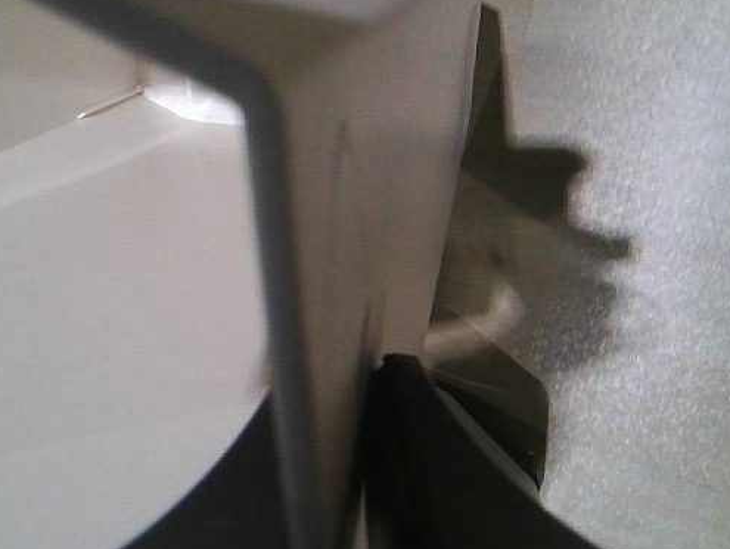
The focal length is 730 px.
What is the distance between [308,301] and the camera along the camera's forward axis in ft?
0.228

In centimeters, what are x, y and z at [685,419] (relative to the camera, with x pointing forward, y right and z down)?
(69.0, 29.1, 13.1)

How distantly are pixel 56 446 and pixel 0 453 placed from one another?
0.016 metres

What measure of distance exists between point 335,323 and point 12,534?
16.4cm

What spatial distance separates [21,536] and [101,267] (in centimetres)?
13.3

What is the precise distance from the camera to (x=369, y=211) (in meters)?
0.100

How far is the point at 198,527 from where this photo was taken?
7.2 centimetres

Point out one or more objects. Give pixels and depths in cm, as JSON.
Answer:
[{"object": "bin wall", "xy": [316, 235], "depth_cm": 7.0}]

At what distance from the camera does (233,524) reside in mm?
73

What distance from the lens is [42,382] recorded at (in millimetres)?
262

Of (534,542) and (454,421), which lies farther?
(454,421)

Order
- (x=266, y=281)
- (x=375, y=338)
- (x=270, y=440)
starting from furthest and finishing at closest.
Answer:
(x=375, y=338) → (x=270, y=440) → (x=266, y=281)

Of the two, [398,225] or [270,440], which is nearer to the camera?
[270,440]

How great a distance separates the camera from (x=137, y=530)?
0.252m

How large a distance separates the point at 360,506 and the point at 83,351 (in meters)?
0.196

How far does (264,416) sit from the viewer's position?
9.6 cm

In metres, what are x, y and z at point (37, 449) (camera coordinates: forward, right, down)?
(0.231, -0.102, 0.054)

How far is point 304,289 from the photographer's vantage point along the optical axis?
0.068 metres
